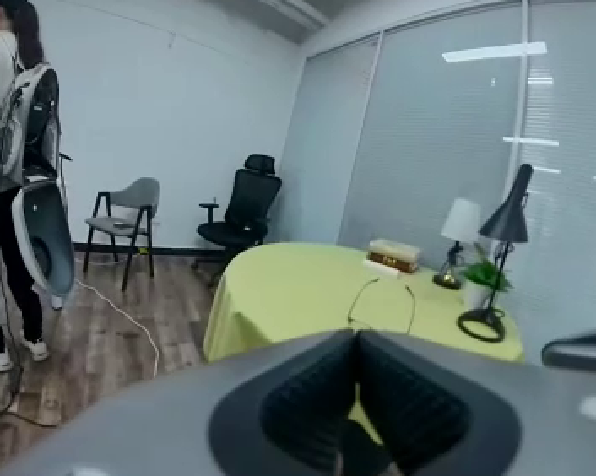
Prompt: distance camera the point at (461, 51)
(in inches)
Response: Approximately 41.9in.

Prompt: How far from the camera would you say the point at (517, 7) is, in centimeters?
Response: Approximately 73.1cm.

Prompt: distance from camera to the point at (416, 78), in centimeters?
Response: Approximately 134.2cm.

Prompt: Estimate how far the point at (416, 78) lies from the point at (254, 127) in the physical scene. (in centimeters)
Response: Approximately 178.2cm.

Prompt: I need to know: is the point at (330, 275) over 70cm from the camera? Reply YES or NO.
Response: YES.

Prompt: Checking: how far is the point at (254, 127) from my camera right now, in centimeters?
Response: Approximately 260.3cm.

